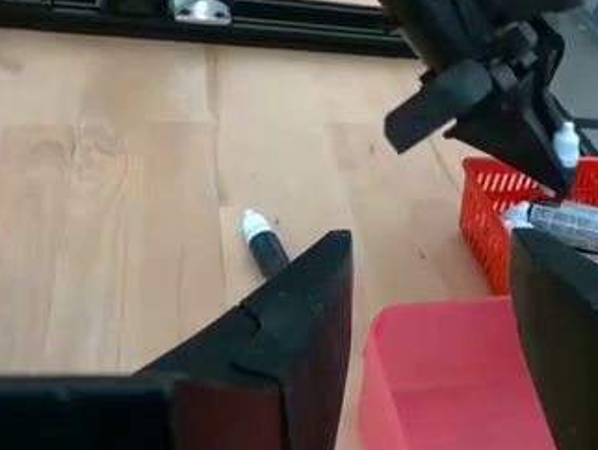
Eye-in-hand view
The pink tray near (452, 423), left of the hand or right of it?
right
Estimate depth: the pink tray near (452, 423).
0.321 metres
How far do you have to raise or lower the gripper, in its own frame, to point straight at the pink tray near (452, 423)?
down by 0.194 metres
